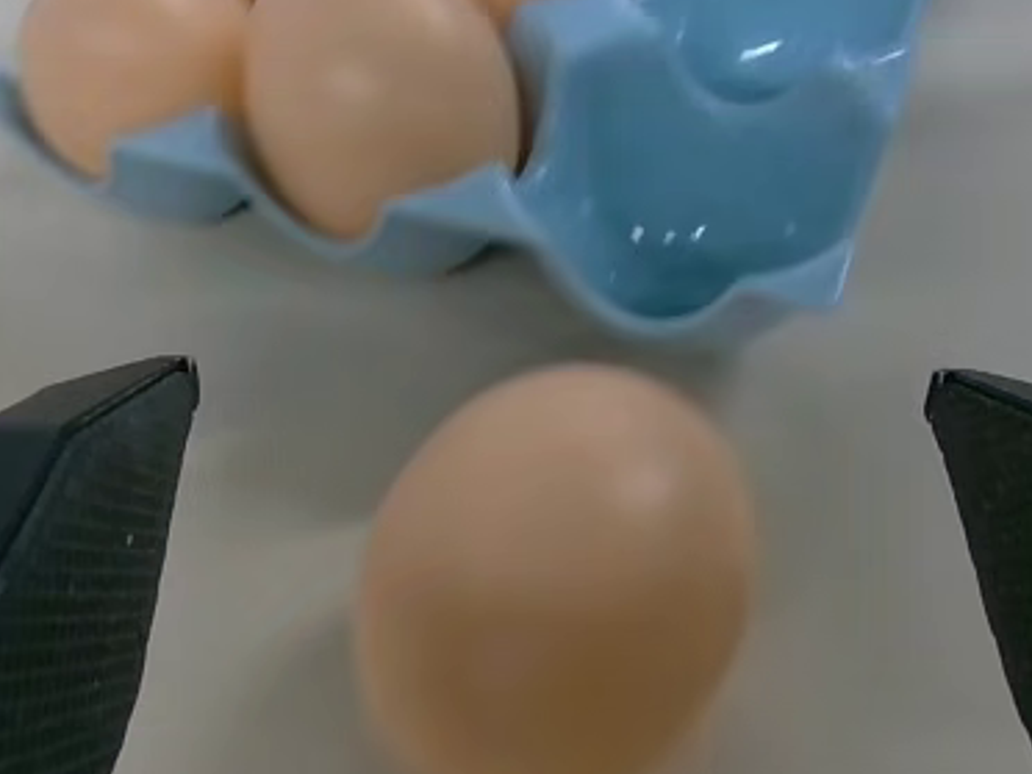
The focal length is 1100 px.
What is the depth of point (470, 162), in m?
0.16
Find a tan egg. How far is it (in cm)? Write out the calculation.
Location: (559, 556)
Edge pixels: (384, 500), (717, 688)
Apparent span = sqrt((717 - 384)^2 + (688 - 500)^2) = 382 px
Actual span ≈ 4.0 cm
Distance from the camera = focal length * actual span / apparent span = 1100 * 4.0 / 382 = 11.5 cm
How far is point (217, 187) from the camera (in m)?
0.18
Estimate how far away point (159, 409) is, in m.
0.09
